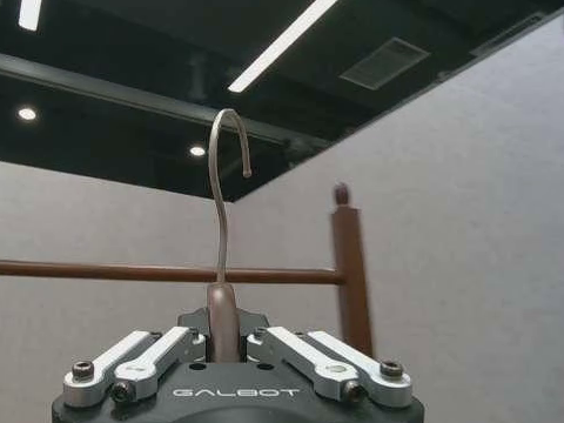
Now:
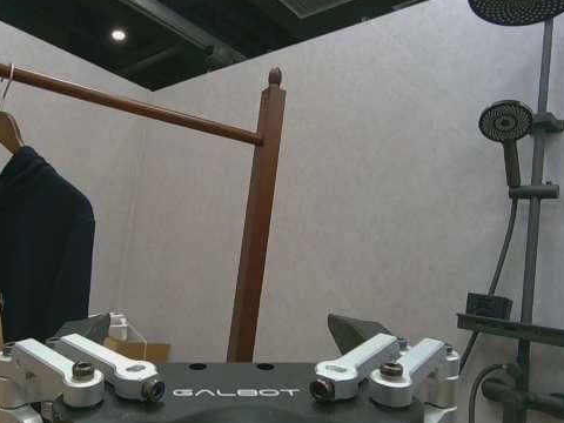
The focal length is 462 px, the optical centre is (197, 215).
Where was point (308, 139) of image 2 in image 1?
[409, 228]
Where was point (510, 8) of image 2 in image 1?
out of view
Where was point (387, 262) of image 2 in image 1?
[563, 370]
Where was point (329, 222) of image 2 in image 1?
[464, 325]
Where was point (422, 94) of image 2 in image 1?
[540, 147]
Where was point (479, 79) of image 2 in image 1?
out of view
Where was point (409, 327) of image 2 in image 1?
out of view
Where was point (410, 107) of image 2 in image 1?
[529, 166]
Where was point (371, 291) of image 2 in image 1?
[553, 414]
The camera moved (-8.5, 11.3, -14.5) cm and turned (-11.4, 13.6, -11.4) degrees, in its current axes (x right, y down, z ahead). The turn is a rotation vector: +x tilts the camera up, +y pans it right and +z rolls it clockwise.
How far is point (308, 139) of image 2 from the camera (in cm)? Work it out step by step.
Match in image 1: (409, 228)
Lens distortion: small
Without the rotation = (409, 228) rotated by (11.4, -13.6, 11.4) degrees = (291, 167)
Disparity in y = 167 − 139 = 28 px
Pixels from centre = 167 − 215 = -48 px
Depth = (focal length × move down − pixels from centre × move ahead) / disparity = (462 × 11.3 − (-48) × (-14.5)) / 28 = (5220.6 − 696) / 28 = 4524.6 / 28 = 161.6 cm
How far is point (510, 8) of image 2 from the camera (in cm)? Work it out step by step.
Match in image 1: out of view, so can't triangulate
Estimated depth ≈ 103.1 cm
